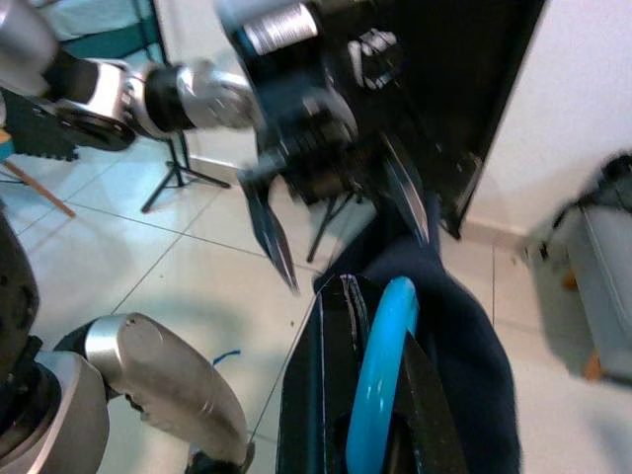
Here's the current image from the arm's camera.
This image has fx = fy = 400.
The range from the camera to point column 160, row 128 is 14.5in.
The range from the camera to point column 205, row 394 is 19.3in.
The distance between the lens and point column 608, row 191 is 39.7in.
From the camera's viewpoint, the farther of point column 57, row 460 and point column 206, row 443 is point column 206, row 443.
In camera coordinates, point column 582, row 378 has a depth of 40.9in.
